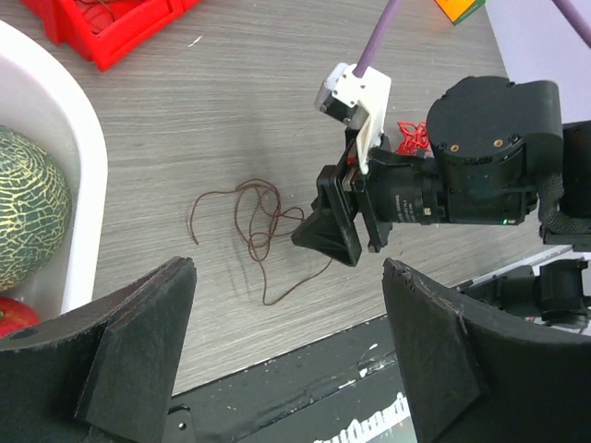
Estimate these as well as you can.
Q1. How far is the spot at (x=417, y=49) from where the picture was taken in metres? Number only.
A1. 0.63

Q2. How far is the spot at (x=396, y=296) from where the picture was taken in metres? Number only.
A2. 0.13

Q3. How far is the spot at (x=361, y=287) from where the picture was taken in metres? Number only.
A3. 0.46

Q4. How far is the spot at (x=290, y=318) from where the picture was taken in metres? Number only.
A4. 0.41

